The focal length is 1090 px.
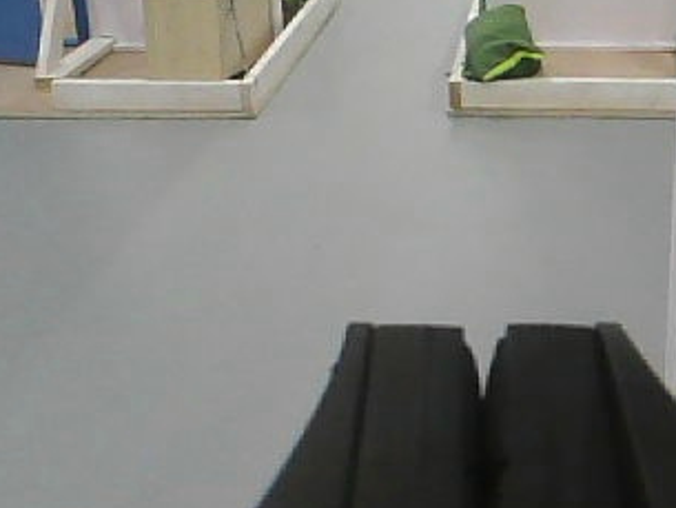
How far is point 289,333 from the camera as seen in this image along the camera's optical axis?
193.8 cm

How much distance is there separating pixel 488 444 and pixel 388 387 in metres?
0.015

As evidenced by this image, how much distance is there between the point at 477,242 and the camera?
2.176 metres

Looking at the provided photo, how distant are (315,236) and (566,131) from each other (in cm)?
76.7

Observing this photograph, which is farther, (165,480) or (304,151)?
(304,151)

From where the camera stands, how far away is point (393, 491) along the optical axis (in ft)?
0.316

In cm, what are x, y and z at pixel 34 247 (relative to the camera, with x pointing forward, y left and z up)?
(232.2, 59.6, 2.1)

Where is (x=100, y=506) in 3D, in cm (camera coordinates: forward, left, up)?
(160.4, 31.1, -33.3)

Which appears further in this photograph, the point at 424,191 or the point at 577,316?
the point at 424,191

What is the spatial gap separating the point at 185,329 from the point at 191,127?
0.986 metres

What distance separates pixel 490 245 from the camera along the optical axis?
2162mm

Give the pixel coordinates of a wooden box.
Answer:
(209, 27)

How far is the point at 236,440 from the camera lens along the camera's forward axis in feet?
5.569

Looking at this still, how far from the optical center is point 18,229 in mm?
2402

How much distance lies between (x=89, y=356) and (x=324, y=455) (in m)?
1.891

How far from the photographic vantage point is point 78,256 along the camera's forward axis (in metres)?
2.264

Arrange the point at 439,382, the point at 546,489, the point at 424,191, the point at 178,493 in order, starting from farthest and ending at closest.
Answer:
the point at 424,191
the point at 178,493
the point at 439,382
the point at 546,489

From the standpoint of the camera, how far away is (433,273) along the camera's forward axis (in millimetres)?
2083
